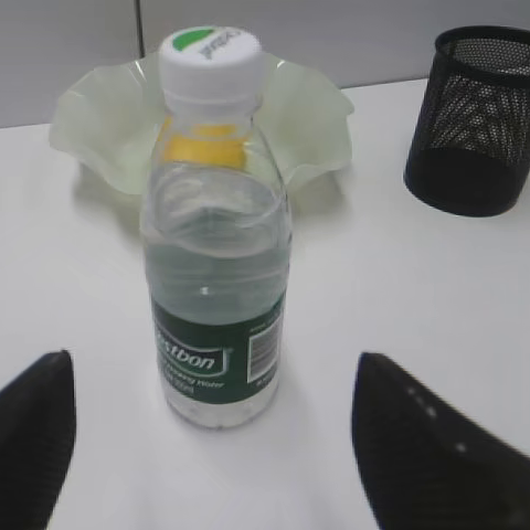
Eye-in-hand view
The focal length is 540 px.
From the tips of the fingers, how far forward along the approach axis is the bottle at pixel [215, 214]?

Still 2.9 in.

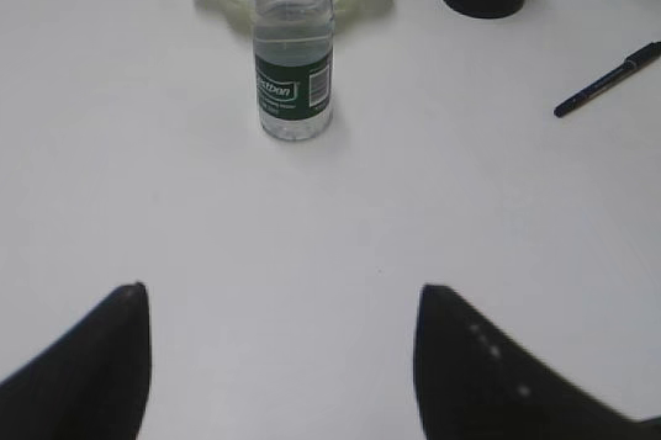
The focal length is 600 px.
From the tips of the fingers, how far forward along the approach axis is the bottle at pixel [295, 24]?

Still 12.1 in.

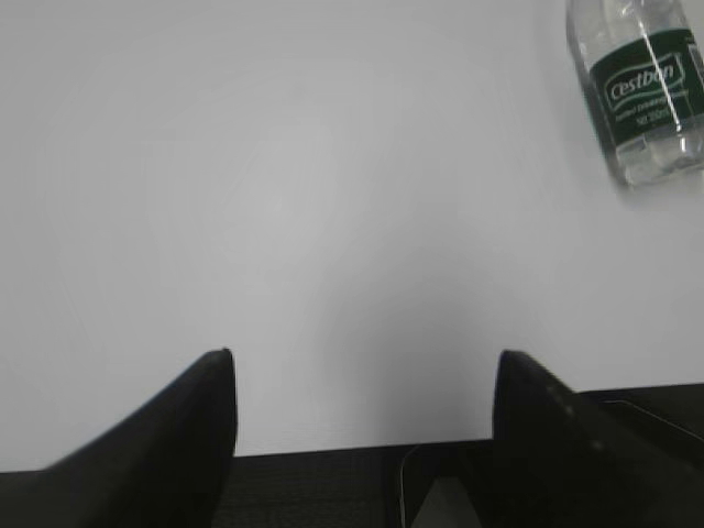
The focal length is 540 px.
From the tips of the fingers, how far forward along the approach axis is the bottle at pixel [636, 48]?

Still 9.3 in.

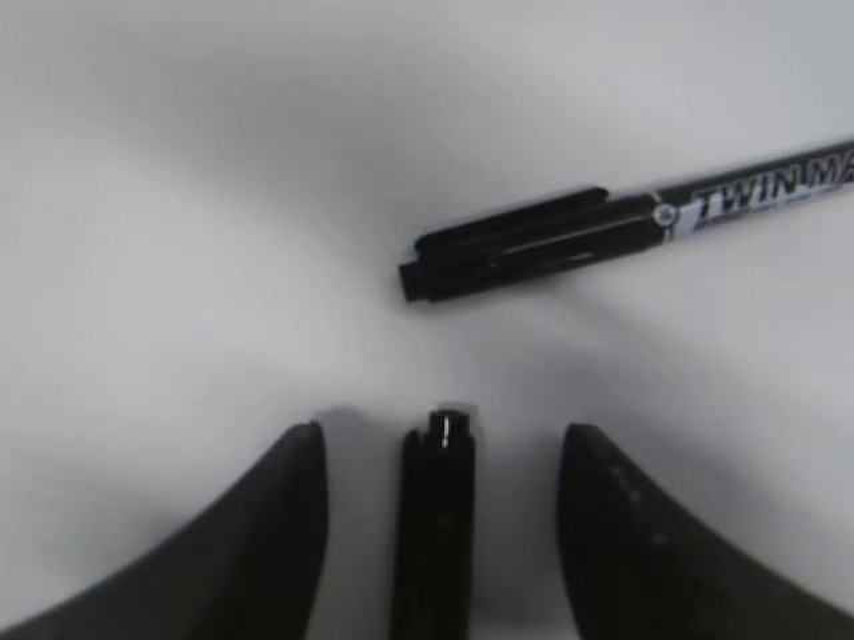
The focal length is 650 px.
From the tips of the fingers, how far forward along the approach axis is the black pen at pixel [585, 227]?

Still 0.8 in.

